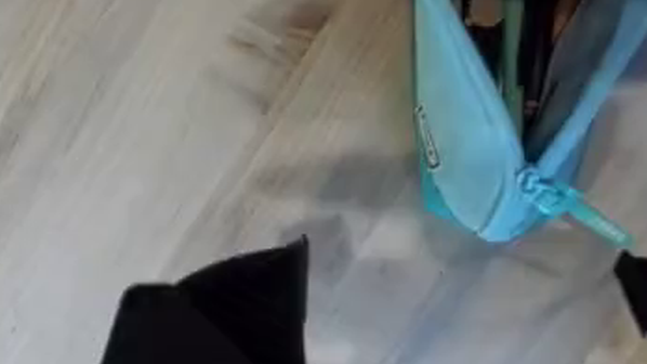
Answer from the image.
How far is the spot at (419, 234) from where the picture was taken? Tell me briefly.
The spot at (419, 234) sits about 39.5 cm away.

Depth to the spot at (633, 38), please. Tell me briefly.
Somewhere near 30.6 cm.

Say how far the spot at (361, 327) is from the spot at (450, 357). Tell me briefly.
About 5.4 cm apart.

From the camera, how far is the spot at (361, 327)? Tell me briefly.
I'd estimate 39.7 cm.

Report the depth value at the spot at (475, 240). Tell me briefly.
39.1 cm or so.

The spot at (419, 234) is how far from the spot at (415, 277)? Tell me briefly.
They're about 2.5 cm apart.

